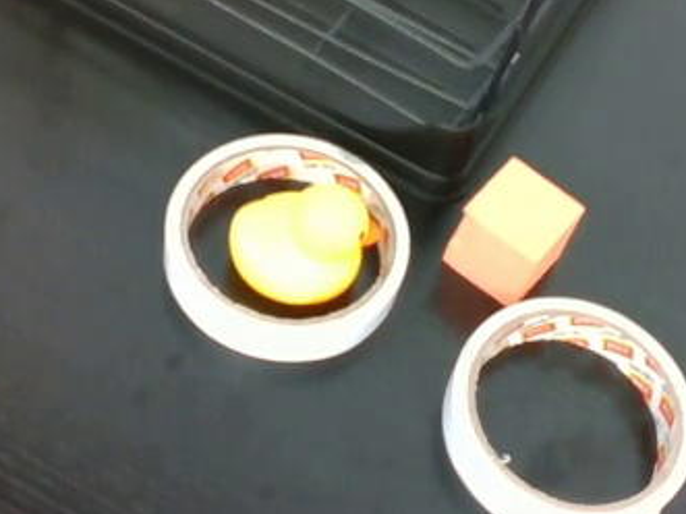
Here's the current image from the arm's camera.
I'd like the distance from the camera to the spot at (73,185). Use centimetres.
About 49.9 cm from the camera.
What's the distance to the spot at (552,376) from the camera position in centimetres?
It's about 48.8 cm away.
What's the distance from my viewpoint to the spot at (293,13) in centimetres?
54.3 cm from the camera.
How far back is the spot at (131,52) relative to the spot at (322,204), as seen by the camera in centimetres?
Just about 7.8 cm.
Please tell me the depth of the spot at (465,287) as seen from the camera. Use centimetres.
Its depth is about 50.5 cm.
